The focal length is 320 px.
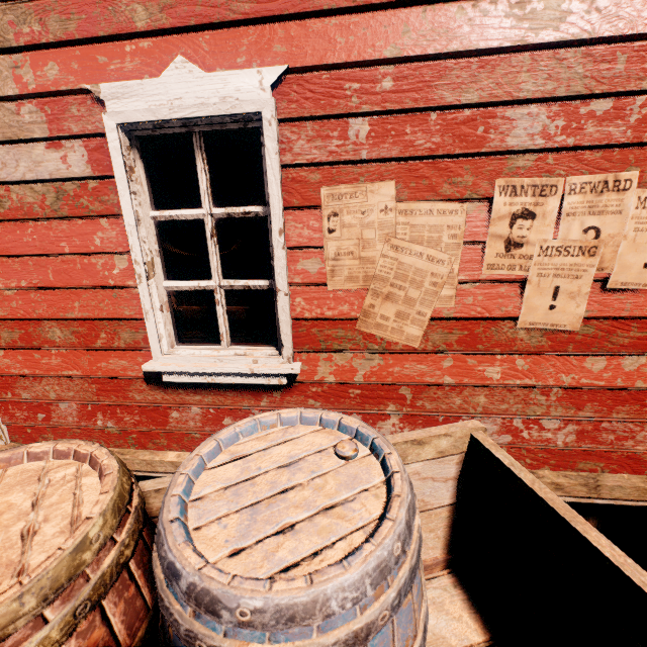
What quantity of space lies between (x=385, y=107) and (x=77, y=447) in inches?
74.0

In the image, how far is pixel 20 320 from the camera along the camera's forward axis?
88.2 inches

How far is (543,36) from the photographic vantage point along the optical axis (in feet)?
4.75

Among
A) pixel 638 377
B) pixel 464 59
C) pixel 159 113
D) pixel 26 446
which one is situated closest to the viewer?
pixel 26 446

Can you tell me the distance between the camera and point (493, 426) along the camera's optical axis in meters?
2.05

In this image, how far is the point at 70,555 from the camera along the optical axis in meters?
0.64

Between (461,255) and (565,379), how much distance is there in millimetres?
978

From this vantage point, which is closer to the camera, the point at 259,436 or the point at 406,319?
the point at 259,436

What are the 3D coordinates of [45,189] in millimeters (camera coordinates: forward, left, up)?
(1938, 1663, 803)

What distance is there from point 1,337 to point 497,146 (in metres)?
3.35

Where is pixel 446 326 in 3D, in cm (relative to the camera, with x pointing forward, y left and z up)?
(190, -72, -1)

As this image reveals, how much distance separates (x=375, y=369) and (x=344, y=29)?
1.77m

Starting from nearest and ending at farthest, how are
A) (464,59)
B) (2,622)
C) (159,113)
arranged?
(2,622) → (464,59) → (159,113)

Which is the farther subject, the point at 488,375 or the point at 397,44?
the point at 488,375

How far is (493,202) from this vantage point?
1.65 meters

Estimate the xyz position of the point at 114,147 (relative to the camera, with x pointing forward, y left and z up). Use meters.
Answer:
(1.77, 1.14, 0.97)

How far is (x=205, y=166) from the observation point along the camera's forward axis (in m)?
1.84

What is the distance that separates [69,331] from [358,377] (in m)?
1.99

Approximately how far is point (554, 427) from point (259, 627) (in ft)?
6.99

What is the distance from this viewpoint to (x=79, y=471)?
0.90 m

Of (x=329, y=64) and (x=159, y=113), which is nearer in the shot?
(x=329, y=64)

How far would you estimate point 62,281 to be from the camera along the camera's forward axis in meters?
2.09

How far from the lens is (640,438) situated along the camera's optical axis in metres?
1.96
